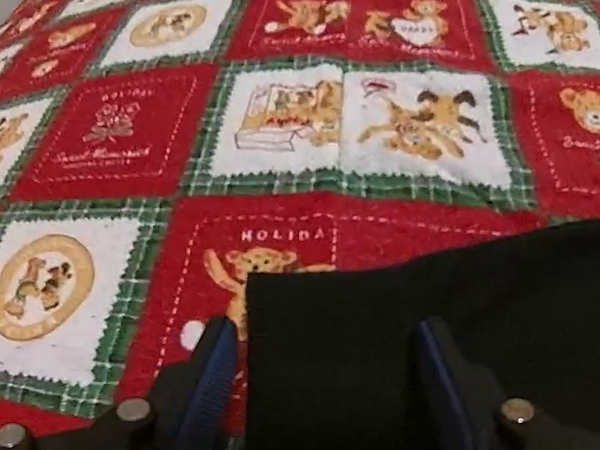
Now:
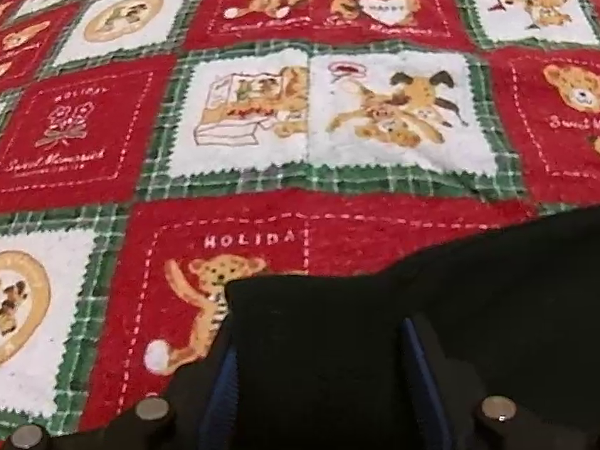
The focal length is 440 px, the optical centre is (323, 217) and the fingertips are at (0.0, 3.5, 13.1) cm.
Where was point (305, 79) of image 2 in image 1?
[339, 93]
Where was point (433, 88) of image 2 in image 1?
[457, 106]
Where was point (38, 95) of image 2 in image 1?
[85, 93]
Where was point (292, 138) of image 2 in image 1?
[325, 146]
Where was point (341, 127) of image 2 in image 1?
[371, 139]
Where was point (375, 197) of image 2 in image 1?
[398, 203]
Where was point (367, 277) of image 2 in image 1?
[388, 274]
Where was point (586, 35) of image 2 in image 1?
out of view
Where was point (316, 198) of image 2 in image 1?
[345, 201]
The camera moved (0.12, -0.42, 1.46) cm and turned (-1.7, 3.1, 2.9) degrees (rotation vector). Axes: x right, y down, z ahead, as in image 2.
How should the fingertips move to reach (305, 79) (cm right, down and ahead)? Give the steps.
In image 1: (339, 93)
Lens distortion: small
Without the rotation = (339, 93) rotated by (1.7, -3.1, -2.9) degrees = (309, 79)
Parallax in x = 309 - 305 = 4 px, too small to triangulate
Estimated depth ≈ 17.3 cm
Right of the camera ≈ -0.7 cm
Down from the camera ≈ -5.6 cm
Offset = (right, down, depth) - fingertips = (-0.7, -5.6, 17.3) - (0.0, 3.5, 13.1) = (-0.7, -9.1, 4.2) cm
If I closed now, would that point be between the fingertips? no
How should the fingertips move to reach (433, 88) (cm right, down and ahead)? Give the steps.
In image 1: (457, 106)
Lens distortion: small
Without the rotation = (457, 106) rotated by (1.7, -3.1, -2.9) degrees = (426, 88)
Parallax in x = 426 - 433 = -7 px, too small to triangulate
Estimated depth ≈ 16.6 cm
Right of the camera ≈ 4.4 cm
Down from the camera ≈ -5.1 cm
Offset = (right, down, depth) - fingertips = (4.4, -5.1, 16.6) - (0.0, 3.5, 13.1) = (4.4, -8.6, 3.5) cm
If I closed now, would that point be between the fingertips? no
